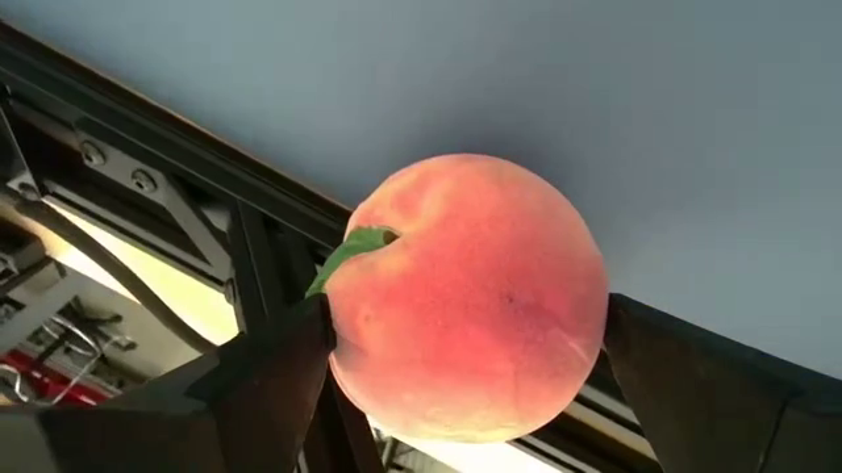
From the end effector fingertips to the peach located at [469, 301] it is 1.9 centimetres.
